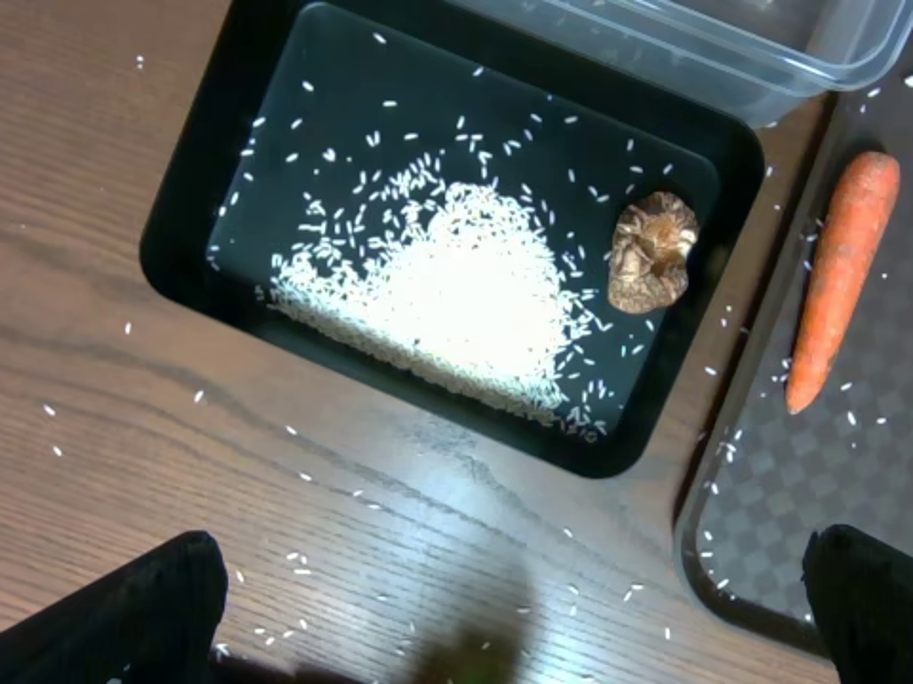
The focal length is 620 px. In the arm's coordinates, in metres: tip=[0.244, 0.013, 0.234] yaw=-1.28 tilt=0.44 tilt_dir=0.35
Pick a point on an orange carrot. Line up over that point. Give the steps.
Orange carrot: pixel (868, 187)
Going straight down, the gripper lands at: (526, 396)
Offset right in the image ~ 0.165 m
Offset up in the image ~ 0.108 m
Image right, in the arm's axes = (cos(yaw), sin(yaw)) = (cos(-1.28), sin(-1.28)) = (0.287, -0.958)
Image up, in the arm's axes = (-sin(yaw), cos(yaw)) = (0.958, 0.287)
Move = offset right * image right + offset up * image up = 0.165 * (0.287, -0.958) + 0.108 * (0.958, 0.287) = (0.151, -0.127) m
Target = tip + move = (0.244, 0.013) + (0.151, -0.127) = (0.395, -0.114) m
Distance to move = sqrt(0.151**2 + (-0.127)**2) = 0.197 m
Lined up before the move (within 0.02 m)? 0.197 >= 0.02, so no
